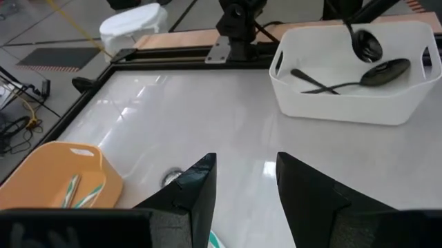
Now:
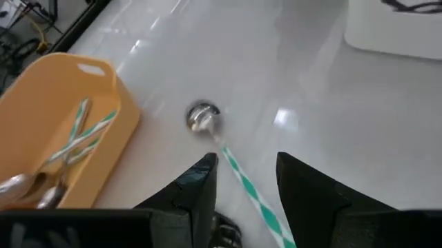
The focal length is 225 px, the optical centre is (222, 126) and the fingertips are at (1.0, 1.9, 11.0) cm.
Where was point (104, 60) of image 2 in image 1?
[93, 145]
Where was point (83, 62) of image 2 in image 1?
[75, 147]
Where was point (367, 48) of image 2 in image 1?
[296, 116]
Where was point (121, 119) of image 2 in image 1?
[107, 190]
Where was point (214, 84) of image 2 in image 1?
[185, 152]
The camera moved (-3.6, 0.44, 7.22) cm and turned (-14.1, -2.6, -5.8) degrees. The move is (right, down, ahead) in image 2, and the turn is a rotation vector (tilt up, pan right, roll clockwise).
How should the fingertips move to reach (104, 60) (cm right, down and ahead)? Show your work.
Match in image 1: (93, 145)
Lens distortion: small
Corrected for the turn = (93, 145) rotated by (14.1, 2.6, 5.8) degrees = (106, 77)
Disparity in y = 77 - 60 = 17 px
Pixels from centre = 77 - 126 = -49 px
Depth = (focal length * move down - pixels from centre * move ahead) / disparity = (225 * 0.44 - (-49) * 7.22) / 17 = (99 - (-353.78)) / 17 = 452.78 / 17 = 26.6 cm
Right of the camera = (x - centre x) * depth / focal length = (104 - 222) * 26.6 / 225 = -14.0 cm
Down from the camera = (y - centre y) * depth / focal length = (60 - 126) * 26.6 / 225 = -7.8 cm
Offset = (right, down, depth) - fingertips = (-14.0, -7.8, 26.6) - (1.0, 1.9, 11.0) = (-15.0, -9.7, 15.6) cm
Between the fingers? no
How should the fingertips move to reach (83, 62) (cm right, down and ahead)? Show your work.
Match in image 1: (75, 147)
Lens distortion: small, but the shift is too small to rely on once the turn is undone
Estimated depth ≈ 27.7 cm
Right of the camera ≈ -17.4 cm
Down from the camera ≈ -8.0 cm
Offset = (right, down, depth) - fingertips = (-17.4, -8.0, 27.7) - (1.0, 1.9, 11.0) = (-18.4, -9.9, 16.7) cm
Between the fingers? no
